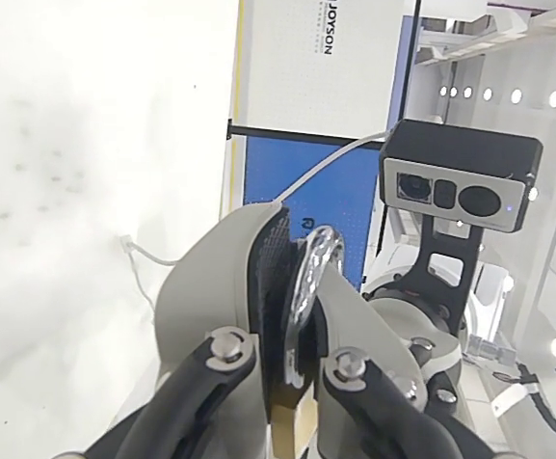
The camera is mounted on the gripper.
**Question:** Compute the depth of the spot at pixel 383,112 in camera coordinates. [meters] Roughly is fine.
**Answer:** It's roughly 3.00 meters from the lens.

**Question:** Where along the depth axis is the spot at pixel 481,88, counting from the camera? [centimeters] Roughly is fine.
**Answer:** I'd say 1042 centimeters.

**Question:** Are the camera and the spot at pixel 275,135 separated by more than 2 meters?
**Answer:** yes

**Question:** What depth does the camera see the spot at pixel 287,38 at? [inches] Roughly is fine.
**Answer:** Roughly 116 inches.

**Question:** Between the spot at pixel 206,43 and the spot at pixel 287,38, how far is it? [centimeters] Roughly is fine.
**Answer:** Roughly 266 centimeters in a straight line.

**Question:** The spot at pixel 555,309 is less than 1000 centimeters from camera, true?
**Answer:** yes

